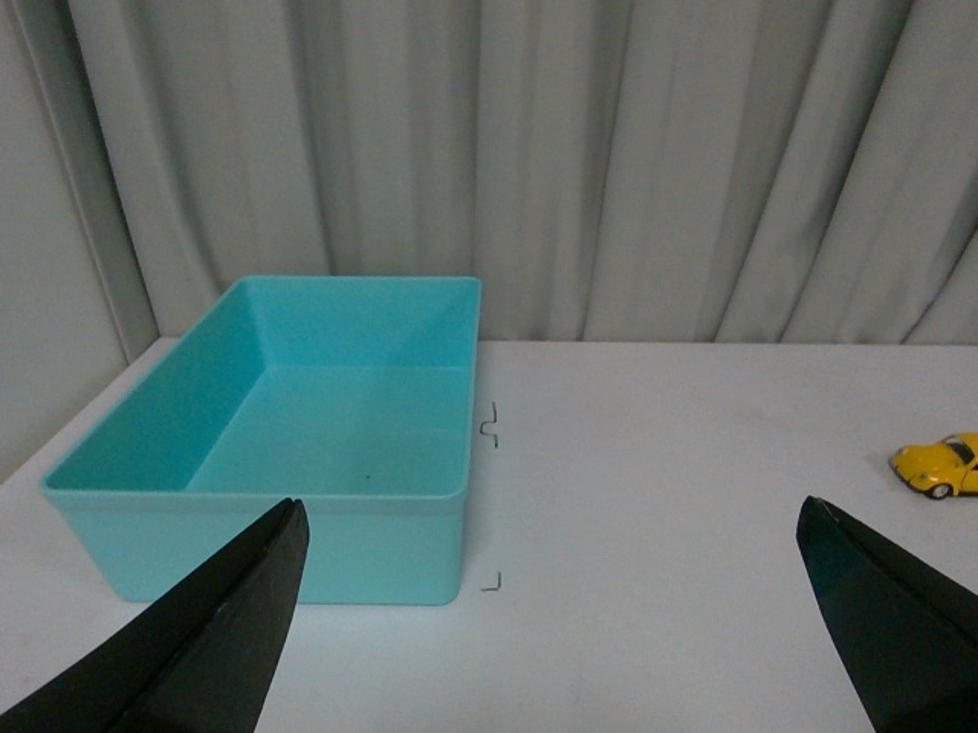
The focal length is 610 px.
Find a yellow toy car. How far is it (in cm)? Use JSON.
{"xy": [942, 469], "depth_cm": 46.6}
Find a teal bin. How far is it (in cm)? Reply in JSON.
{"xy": [205, 428], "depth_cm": 51.4}
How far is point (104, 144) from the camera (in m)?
0.567
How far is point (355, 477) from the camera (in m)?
0.490
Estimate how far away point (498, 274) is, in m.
0.628
